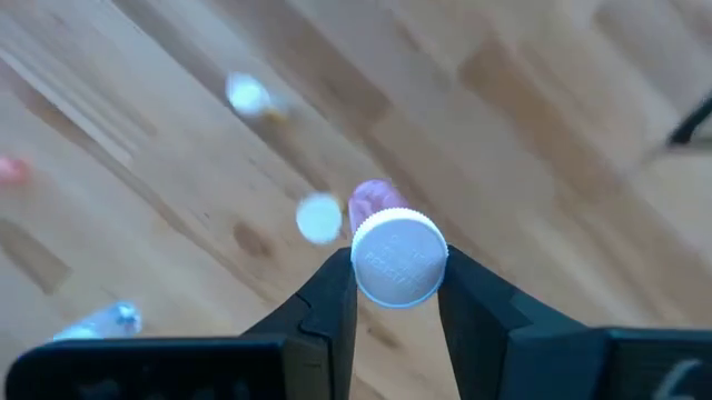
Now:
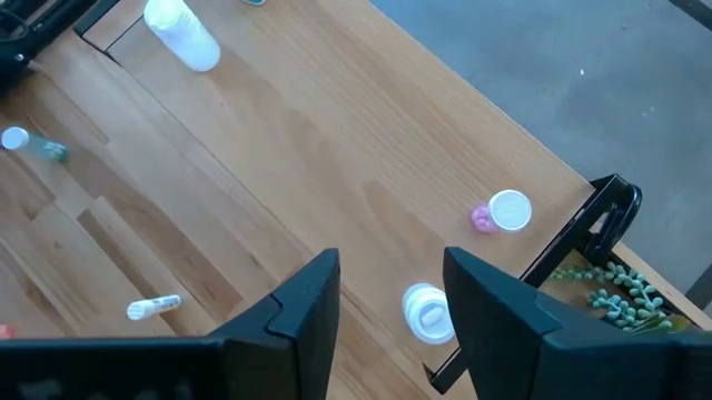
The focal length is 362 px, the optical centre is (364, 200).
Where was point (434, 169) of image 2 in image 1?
out of view
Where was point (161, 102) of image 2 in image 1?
out of view
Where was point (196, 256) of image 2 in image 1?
[303, 31]
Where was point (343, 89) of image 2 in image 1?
out of view
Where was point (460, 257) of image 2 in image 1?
on the gripper
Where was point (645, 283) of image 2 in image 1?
out of view
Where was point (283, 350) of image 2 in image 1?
on the gripper
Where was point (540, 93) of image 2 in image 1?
out of view
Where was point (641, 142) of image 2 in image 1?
out of view
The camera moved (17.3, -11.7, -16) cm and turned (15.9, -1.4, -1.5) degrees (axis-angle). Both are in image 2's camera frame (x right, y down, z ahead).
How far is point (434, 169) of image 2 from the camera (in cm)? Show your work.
Same point in image 1: out of view, so can't triangulate
Estimated depth ≈ 29.9 cm
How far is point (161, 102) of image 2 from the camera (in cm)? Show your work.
Same point in image 1: out of view, so can't triangulate
Estimated depth ≈ 31.9 cm
